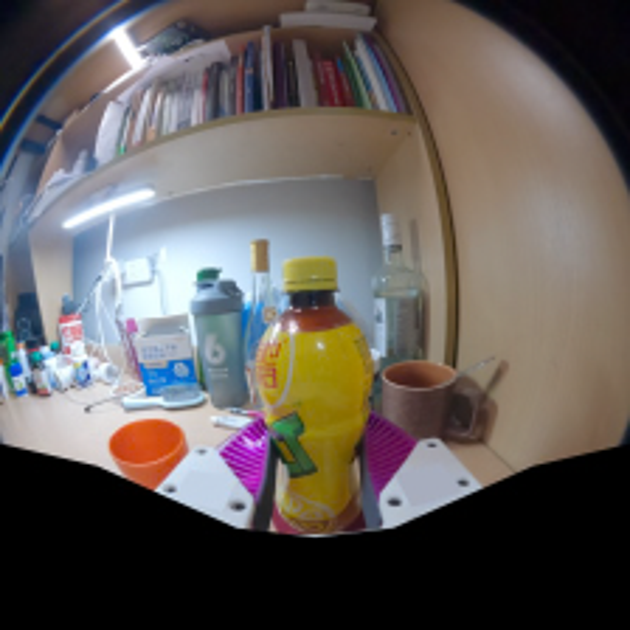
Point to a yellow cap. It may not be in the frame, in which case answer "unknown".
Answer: (310, 277)
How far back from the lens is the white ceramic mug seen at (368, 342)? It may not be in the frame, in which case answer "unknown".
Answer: unknown
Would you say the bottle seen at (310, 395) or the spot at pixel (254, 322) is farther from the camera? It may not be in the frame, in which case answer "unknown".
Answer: the spot at pixel (254, 322)
